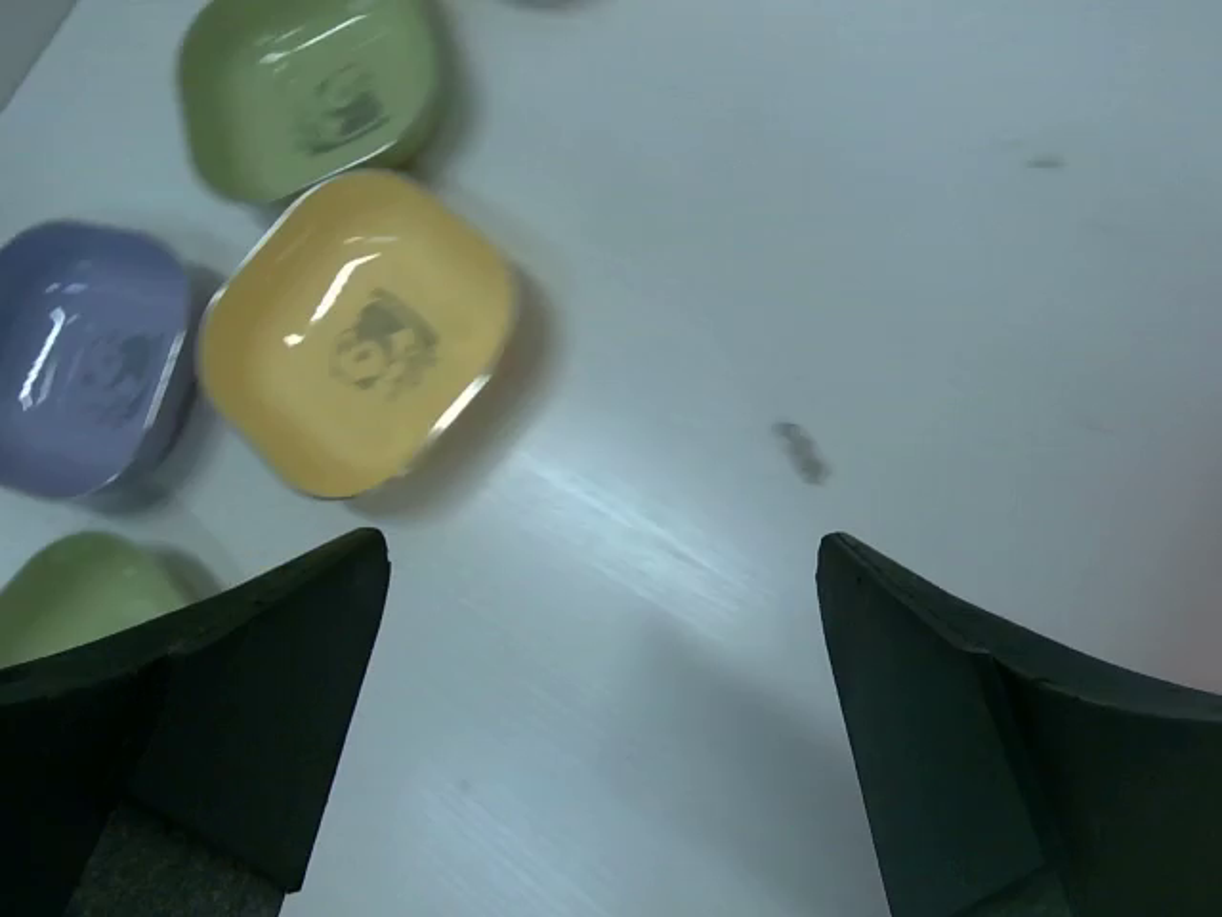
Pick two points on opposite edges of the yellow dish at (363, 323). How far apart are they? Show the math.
Physical size: about 14.2 cm
Opposite edges: (255, 446), (455, 217)
Apparent size = sqrt((455 - 255)^2 + (446 - 217)^2) = 304 px
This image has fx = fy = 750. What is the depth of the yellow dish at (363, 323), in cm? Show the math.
Depth = focal length * physical size / apparent size = 750 * 14.2 / 304 = 35.0 cm
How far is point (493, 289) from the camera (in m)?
0.348
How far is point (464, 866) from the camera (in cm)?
31.5
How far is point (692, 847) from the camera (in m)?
0.298
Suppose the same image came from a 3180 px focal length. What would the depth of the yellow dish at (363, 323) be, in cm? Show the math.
Depth = focal length * physical size / apparent size = 3180 * 14.2 / 304 = 148.5 cm
